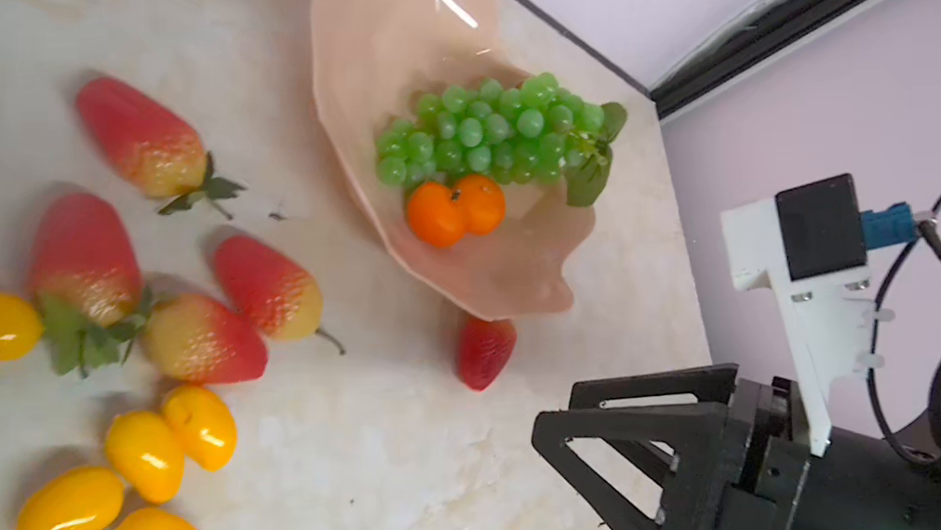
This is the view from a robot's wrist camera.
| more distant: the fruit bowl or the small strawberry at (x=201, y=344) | the fruit bowl |
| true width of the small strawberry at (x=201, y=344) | 5.1 cm |
